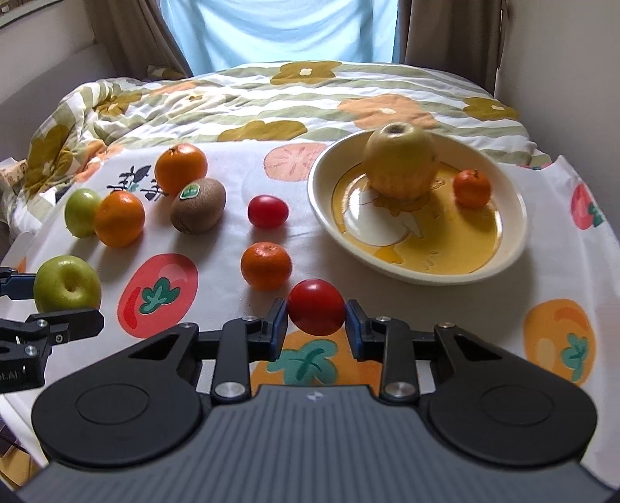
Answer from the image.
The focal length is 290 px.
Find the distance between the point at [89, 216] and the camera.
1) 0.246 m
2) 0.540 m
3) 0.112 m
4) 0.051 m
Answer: 1
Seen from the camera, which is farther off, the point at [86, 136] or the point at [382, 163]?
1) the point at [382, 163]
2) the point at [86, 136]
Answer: 2
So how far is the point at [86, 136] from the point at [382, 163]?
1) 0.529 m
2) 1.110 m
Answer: 2
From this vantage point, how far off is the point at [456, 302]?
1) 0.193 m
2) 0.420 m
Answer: 1
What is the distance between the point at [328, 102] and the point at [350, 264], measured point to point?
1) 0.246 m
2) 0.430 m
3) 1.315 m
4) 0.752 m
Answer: 4
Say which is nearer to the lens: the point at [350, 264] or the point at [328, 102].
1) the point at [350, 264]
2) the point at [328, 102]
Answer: 1
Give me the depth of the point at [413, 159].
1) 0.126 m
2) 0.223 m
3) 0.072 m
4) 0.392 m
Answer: 2
